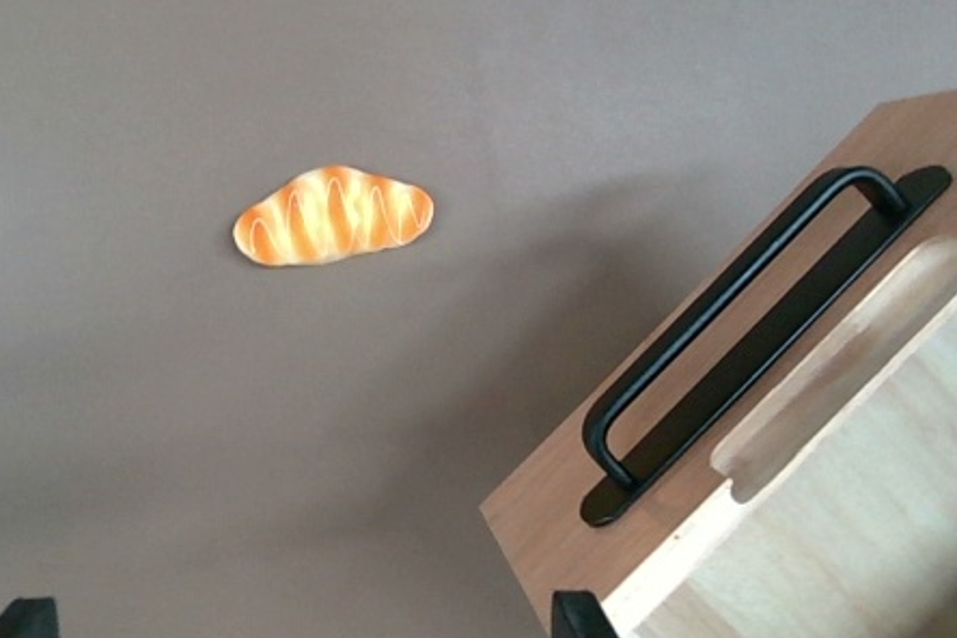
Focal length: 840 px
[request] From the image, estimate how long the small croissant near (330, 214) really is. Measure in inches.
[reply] 5.4
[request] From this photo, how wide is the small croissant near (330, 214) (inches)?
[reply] 2.5
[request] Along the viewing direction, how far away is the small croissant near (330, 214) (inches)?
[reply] 22.6
